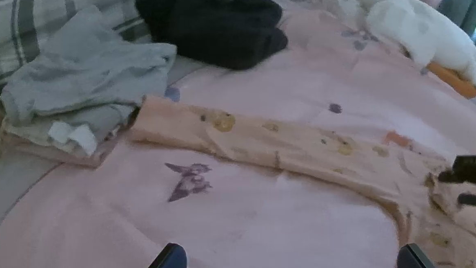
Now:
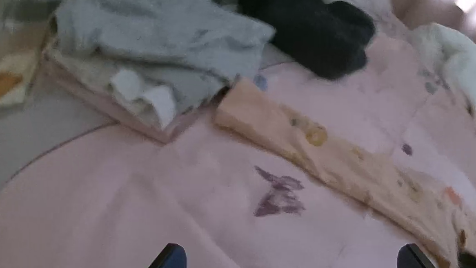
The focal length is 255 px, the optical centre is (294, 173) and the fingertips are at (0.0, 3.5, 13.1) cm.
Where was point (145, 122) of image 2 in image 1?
[78, 156]
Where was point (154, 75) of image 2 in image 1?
[75, 119]
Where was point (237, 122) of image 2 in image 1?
[147, 133]
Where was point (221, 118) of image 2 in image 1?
[135, 134]
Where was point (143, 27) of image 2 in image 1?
[65, 85]
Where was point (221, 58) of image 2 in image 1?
[127, 87]
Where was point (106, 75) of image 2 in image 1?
[45, 131]
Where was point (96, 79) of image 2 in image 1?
[40, 137]
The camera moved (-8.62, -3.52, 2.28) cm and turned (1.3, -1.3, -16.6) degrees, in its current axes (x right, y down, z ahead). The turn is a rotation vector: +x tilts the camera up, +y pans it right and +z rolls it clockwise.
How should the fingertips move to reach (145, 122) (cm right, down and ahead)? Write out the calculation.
In image 1: (78, 156)
Lens distortion: too large to triangulate
Estimated depth ≈ 17.1 cm
Right of the camera ≈ -11.5 cm
Down from the camera ≈ -4.0 cm
From the fingertips = (right, down, depth) − fingertips = (-11.5, -4.0, 17.1) − (0.0, 3.5, 13.1) = (-11.5, -7.5, 4.0) cm
If I closed now, would that point be between the fingertips? no
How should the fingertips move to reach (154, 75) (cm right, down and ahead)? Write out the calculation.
In image 1: (75, 119)
Lens distortion: too large to triangulate
Estimated depth ≈ 17.5 cm
Right of the camera ≈ -11.5 cm
Down from the camera ≈ -8.1 cm
From the fingertips = (right, down, depth) − fingertips = (-11.5, -8.1, 17.5) − (0.0, 3.5, 13.1) = (-11.5, -11.6, 4.4) cm
If I closed now, would that point be between the fingertips? no
